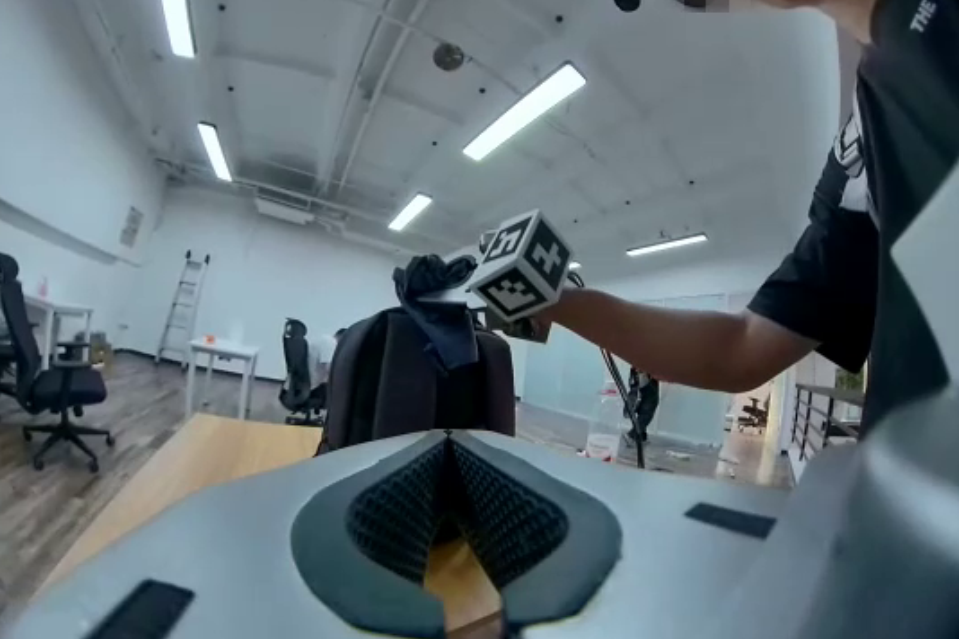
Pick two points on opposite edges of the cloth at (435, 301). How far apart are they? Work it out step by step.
Actual span ~ 13.7 cm
Edge pixels: (435, 255), (435, 359)
Span in pixels = 359 - 255 = 104 px
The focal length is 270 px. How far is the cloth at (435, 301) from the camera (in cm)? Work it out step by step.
Depth = focal length * actual span / span in pixels = 270 * 13.7 / 104 = 35.6 cm
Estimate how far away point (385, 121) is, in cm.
294.1
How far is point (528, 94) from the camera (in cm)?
158.5
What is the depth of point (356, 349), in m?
0.343
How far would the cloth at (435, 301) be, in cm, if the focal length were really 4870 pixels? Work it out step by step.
Depth = focal length * actual span / span in pixels = 4870 * 13.7 / 104 = 641.5 cm
